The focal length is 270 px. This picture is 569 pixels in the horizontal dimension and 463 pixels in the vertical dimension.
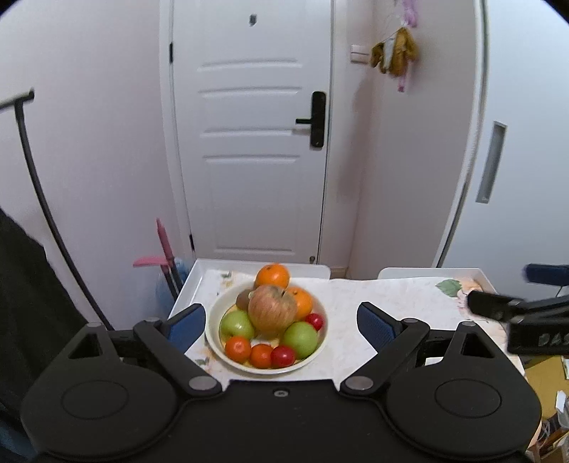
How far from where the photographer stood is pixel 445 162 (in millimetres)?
516

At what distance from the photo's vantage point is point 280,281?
1.434 feet

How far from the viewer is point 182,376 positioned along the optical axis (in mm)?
62

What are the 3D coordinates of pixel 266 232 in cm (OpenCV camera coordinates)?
(-8.5, -7.8, 149.6)

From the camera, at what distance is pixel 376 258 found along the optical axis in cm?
108.0

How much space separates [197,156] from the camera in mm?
1257

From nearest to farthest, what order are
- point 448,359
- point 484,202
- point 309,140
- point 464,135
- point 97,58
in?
point 448,359, point 464,135, point 484,202, point 97,58, point 309,140

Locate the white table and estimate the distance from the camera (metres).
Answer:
(391, 296), 0.495 metres

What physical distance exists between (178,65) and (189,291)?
113.6 centimetres

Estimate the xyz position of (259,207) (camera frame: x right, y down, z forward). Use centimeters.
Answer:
(-11.7, -20.9, 141.1)

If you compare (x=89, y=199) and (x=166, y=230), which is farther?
(x=166, y=230)

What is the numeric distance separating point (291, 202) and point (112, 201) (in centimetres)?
87.9

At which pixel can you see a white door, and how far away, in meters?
(249, 142), 1.216 meters

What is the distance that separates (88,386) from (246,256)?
61.28 inches

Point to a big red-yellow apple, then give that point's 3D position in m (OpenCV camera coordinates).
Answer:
(272, 310), at (-0.012, 0.085, 0.347)

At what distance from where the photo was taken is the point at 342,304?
479 millimetres

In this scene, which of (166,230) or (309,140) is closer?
(309,140)

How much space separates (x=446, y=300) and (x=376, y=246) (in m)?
0.615

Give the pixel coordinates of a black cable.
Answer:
(43, 199)

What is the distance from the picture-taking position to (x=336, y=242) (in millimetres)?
1512

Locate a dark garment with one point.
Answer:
[21,303]

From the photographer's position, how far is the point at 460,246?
1.848ft

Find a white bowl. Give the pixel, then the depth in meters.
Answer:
[228,362], 0.337 meters
